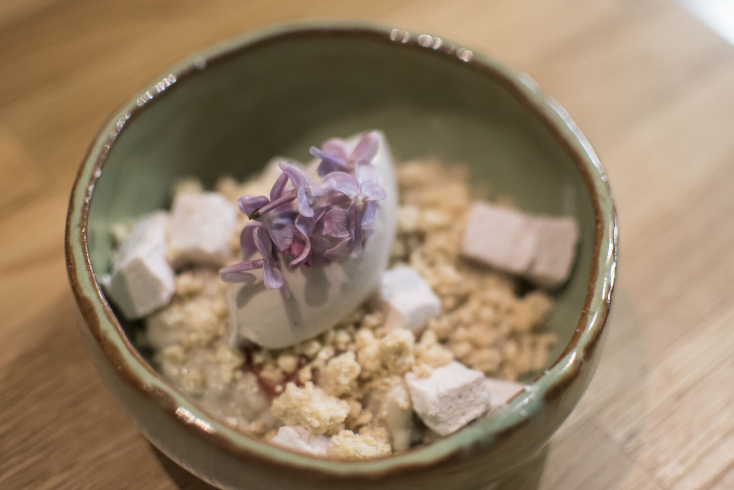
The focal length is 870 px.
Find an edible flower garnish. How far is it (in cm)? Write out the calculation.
Location: (310, 214)
Endpoints: (227, 281), (378, 148)
Size in pixels = √((378 − 227)² + (281 − 148)²) = 201 px
Physical size ≈ 4.5 cm
Distance from the camera = focal length × physical size ÷ size in pixels = 870 × 4.5 ÷ 201 = 19.5 cm
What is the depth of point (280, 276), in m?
0.194
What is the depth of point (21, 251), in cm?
24.3
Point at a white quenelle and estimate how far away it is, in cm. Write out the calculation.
Location: (318, 281)
Endpoints: (255, 343), (396, 202)
Size in pixels = √((396 − 255)² + (343 − 202)²) = 199 px
Physical size ≈ 4.7 cm
Distance from the camera = focal length × physical size ÷ size in pixels = 870 × 4.7 ÷ 199 = 20.5 cm
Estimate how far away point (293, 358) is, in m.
0.205
